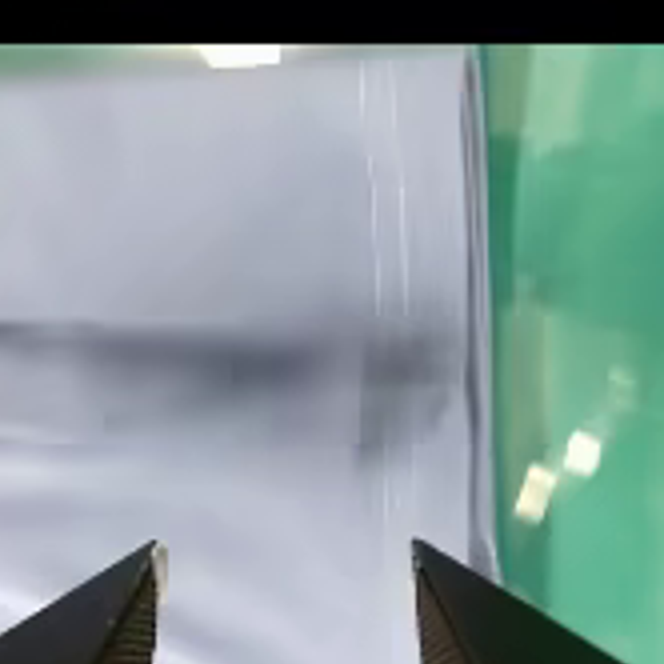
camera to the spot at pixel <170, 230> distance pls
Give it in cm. I'd say 23.5 cm.
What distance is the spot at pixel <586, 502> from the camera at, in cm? Looks like 23.6 cm.
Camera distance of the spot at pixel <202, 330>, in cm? 24.4 cm from the camera.
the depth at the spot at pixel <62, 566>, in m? Roughly 0.288 m from the viewpoint.
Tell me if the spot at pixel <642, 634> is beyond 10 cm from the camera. Yes.
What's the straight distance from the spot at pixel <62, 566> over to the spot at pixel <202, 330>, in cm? roughly 10.3 cm
